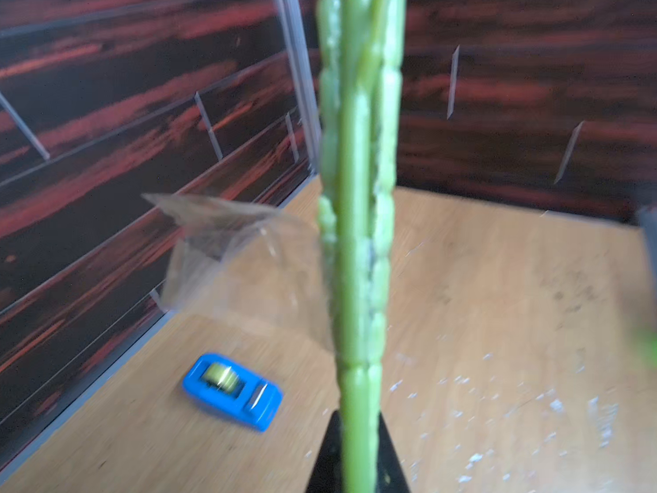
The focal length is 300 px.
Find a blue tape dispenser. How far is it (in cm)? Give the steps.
Pixel: (238, 394)
Edges: (190, 370), (275, 413)
Span in the image = sqrt((275 - 190)^2 + (413 - 370)^2) = 95 px
Real span: about 12.2 cm
Distance = focal length * real span / span in the image = 300 * 12.2 / 95 = 38.5 cm
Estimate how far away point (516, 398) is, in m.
0.36
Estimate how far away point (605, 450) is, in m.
0.32
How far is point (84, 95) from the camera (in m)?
0.36
